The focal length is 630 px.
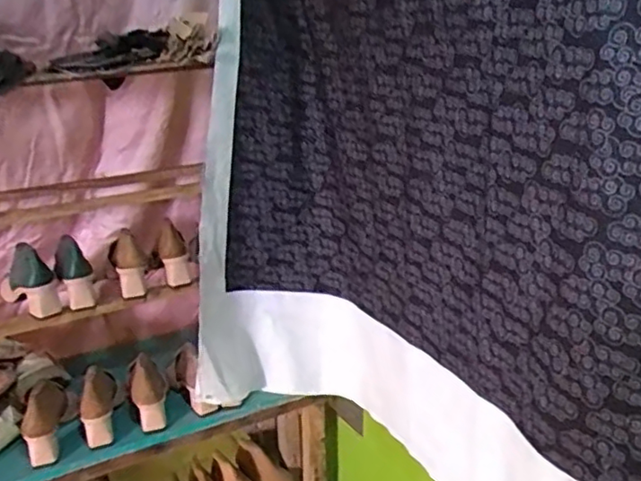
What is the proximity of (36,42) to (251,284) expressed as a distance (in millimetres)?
602

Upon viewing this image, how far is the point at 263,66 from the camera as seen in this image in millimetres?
1203

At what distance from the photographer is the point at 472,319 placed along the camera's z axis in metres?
0.913

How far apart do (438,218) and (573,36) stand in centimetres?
36.2

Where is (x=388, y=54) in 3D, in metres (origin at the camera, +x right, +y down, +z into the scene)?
(0.109, -0.300, 1.007)

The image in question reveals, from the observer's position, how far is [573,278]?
69.2 cm

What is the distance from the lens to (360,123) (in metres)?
1.114

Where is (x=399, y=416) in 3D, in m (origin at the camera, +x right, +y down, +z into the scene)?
(0.147, 0.330, 1.168)

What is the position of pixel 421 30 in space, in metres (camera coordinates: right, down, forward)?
(0.149, -0.308, 0.920)

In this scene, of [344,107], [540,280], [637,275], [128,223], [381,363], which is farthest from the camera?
[128,223]

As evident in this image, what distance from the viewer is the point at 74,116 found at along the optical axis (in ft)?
4.425

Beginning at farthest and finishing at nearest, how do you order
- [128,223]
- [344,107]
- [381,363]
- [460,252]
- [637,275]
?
1. [128,223]
2. [381,363]
3. [344,107]
4. [460,252]
5. [637,275]

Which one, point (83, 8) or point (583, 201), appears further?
point (83, 8)

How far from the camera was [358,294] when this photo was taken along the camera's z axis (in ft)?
4.140

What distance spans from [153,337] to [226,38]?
0.813 metres

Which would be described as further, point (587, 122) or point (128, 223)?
point (128, 223)

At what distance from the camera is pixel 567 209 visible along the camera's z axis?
2.293 feet

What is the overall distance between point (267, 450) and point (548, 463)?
1020 millimetres

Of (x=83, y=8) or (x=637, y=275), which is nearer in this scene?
(x=637, y=275)

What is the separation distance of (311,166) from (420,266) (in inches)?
14.39

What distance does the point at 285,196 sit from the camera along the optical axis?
4.189 feet

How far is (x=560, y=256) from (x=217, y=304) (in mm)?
743

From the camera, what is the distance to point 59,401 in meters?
1.204
